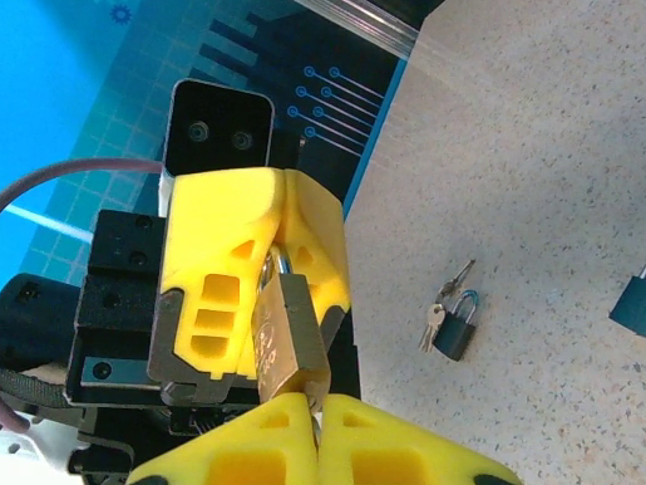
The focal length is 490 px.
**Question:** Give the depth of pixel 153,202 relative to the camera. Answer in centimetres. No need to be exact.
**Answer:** 74 centimetres

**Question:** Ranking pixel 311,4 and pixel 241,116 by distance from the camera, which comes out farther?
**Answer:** pixel 311,4

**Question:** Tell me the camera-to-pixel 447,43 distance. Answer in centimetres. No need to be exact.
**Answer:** 64 centimetres

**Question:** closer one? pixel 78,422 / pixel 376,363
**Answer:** pixel 78,422

